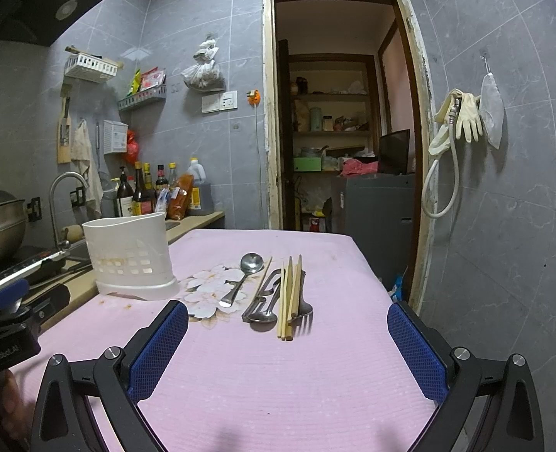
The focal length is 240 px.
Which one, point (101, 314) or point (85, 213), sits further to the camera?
point (85, 213)

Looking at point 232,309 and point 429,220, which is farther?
point 429,220

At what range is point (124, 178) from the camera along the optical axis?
2.979 feet

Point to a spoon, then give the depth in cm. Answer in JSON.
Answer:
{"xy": [242, 277], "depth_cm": 40.5}

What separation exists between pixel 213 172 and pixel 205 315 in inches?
33.43

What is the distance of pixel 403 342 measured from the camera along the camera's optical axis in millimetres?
83

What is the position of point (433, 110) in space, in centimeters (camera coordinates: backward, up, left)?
(-80.7, 53.0, -69.2)

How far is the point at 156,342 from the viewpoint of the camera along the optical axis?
74 mm

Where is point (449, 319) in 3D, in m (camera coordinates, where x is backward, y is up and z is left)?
(-0.817, -0.424, -0.786)

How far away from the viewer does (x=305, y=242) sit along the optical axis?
571 millimetres

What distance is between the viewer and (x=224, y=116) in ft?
3.161

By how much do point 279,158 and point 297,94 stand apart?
1415mm

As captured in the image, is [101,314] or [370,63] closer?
[101,314]

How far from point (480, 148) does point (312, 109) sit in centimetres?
175.2

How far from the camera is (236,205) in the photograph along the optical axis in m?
1.054

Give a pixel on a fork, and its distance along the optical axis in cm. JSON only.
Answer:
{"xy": [305, 308], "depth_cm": 28.7}

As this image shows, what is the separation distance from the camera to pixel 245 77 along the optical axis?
910mm

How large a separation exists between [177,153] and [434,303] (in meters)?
1.484

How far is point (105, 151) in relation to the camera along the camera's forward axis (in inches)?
33.68
